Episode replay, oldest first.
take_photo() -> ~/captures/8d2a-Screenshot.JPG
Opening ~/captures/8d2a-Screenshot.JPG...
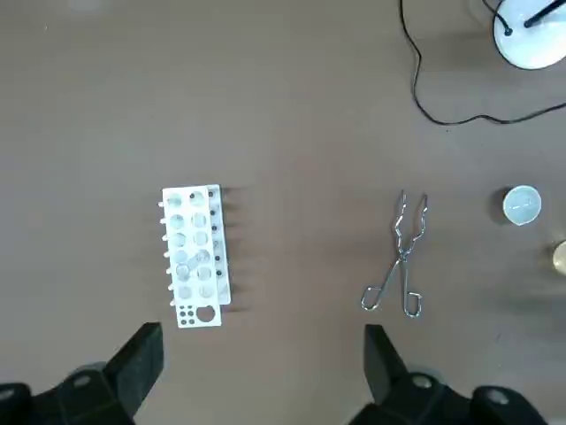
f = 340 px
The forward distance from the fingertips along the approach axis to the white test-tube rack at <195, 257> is 369 millimetres.
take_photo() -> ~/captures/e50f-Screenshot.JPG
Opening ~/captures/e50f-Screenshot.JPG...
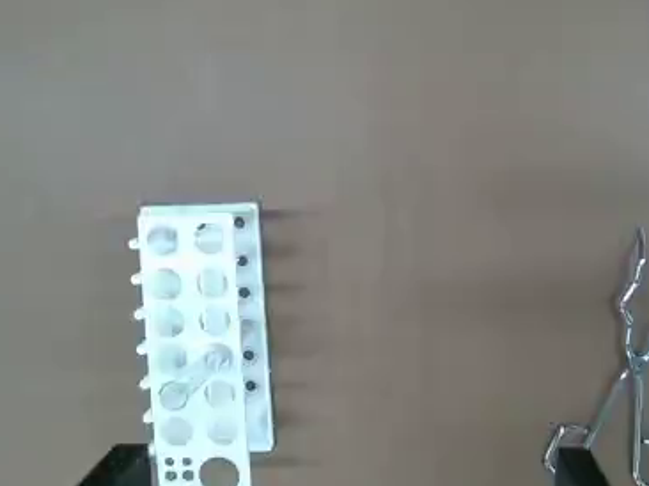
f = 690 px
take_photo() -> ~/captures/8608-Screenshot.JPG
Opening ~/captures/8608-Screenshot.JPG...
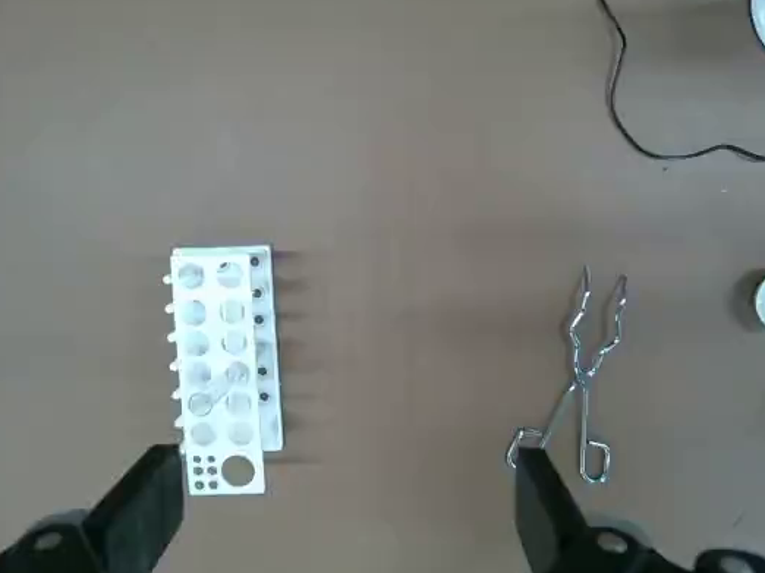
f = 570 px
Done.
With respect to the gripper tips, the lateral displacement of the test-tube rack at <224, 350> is 138 millimetres left.
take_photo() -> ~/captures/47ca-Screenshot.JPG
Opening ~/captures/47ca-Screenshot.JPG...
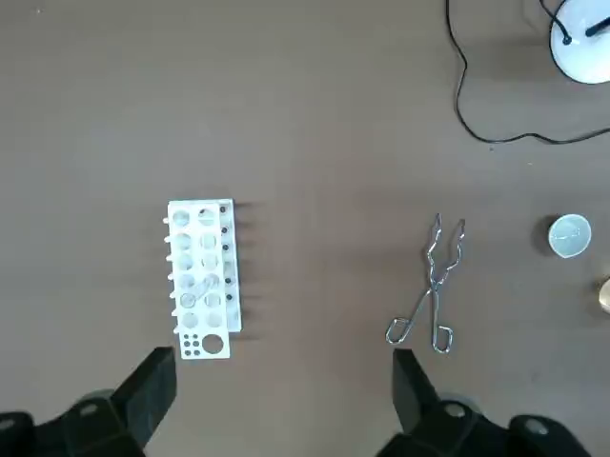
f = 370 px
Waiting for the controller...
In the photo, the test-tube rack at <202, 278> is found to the left of the gripper.
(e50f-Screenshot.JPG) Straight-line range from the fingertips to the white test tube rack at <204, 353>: 376 millimetres.
